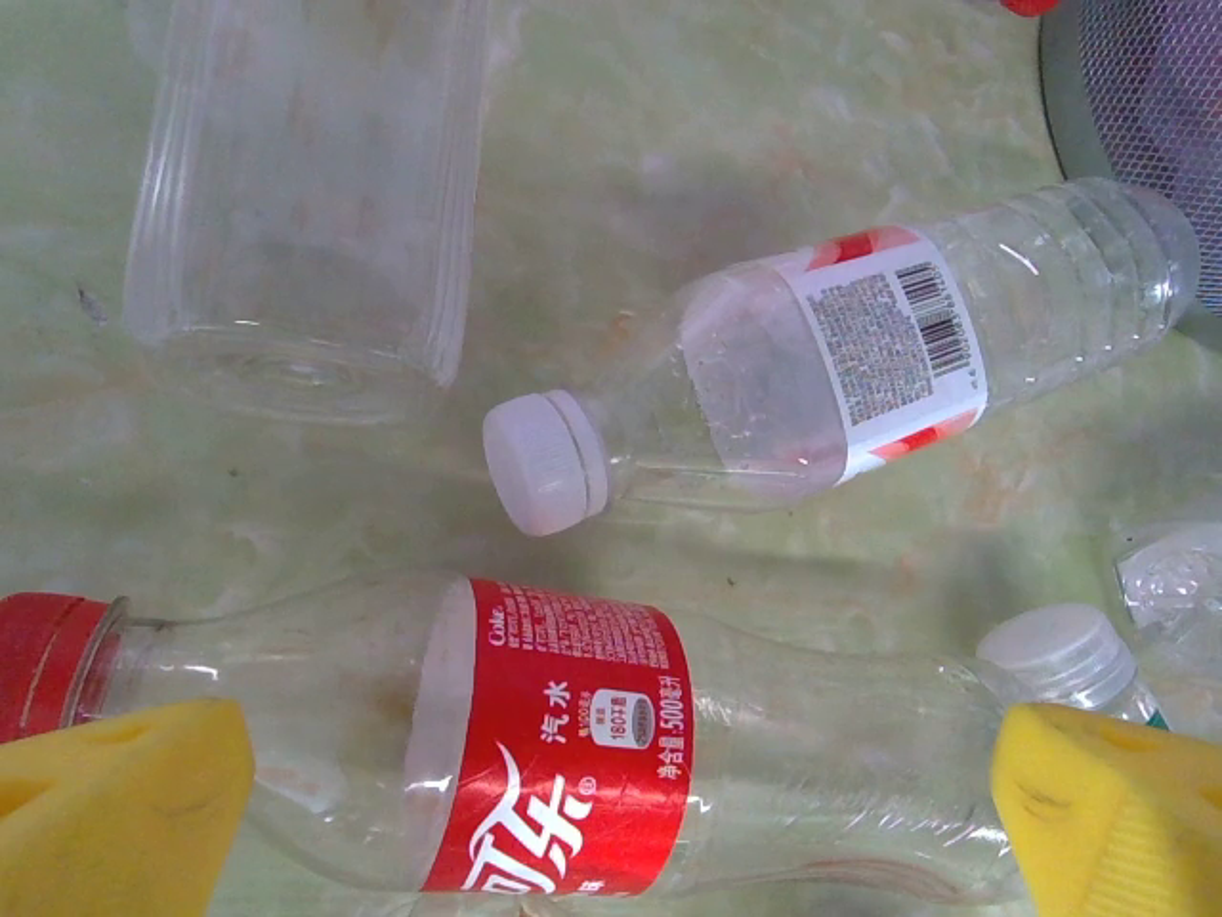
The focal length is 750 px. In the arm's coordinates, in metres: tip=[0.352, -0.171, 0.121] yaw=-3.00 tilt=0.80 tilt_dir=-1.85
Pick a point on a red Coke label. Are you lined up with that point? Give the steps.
Red Coke label: at (575, 778)
Where the gripper would land if it went straight down: (519, 665)
Offset right in the picture ≈ 0.010 m
Offset up in the picture ≈ -0.020 m
Picture right, in the arm's axes = (cos(yaw), sin(yaw)) = (cos(-3.00), sin(-3.00)) = (-0.990, -0.141)
Picture up, in the arm's axes = (-sin(yaw), cos(yaw)) = (0.141, -0.990)
Move = offset right * picture right + offset up * picture up = 0.010 * (-0.990, -0.141) + (-0.020) * (0.141, -0.990) = (-0.013, 0.018) m
New position = tip + move = (0.352, -0.171) + (-0.013, 0.018) = (0.339, -0.153) m
Distance to move = sqrt((-0.013)^2 + 0.018^2) = 0.022 m
Lined up (within 0.02 m)? 0.022 >= 0.02, so no
